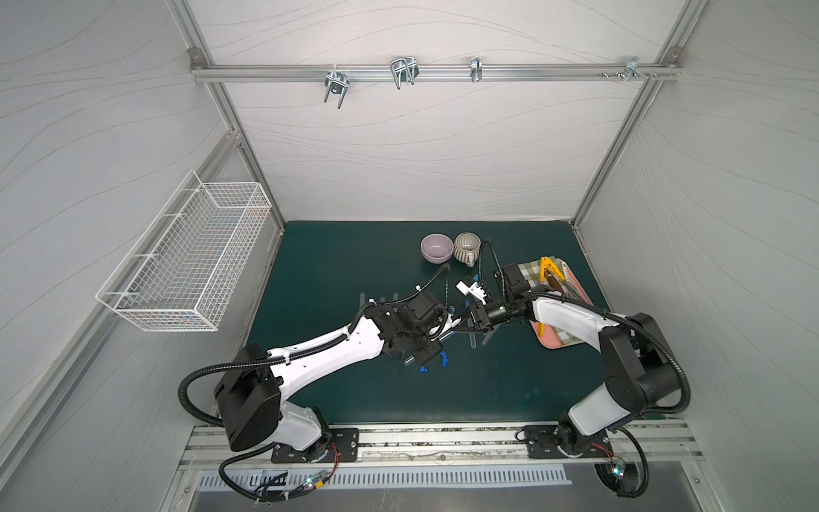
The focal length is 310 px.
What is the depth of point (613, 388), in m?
0.492
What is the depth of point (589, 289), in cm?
104.9
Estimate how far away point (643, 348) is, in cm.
51.4
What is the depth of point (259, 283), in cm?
111.0
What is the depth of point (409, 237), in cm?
109.9
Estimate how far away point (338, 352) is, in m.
0.487
